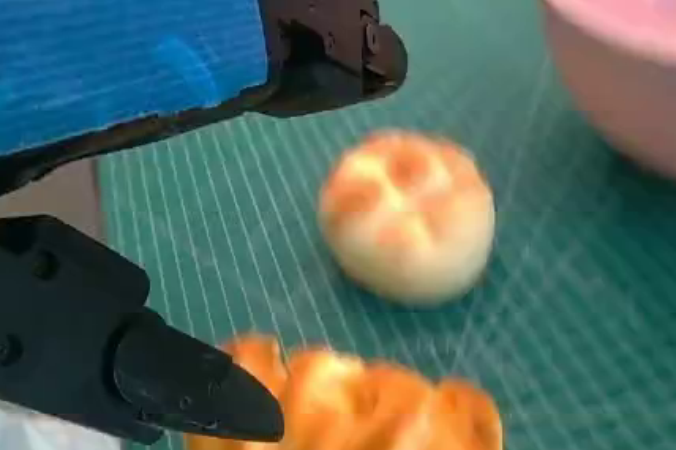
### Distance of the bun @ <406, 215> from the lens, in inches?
roughly 9.8 inches

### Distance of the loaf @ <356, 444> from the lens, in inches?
roughly 7.3 inches

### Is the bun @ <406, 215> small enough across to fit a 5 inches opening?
yes

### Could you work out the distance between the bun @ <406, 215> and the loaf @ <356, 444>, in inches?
roughly 4.0 inches

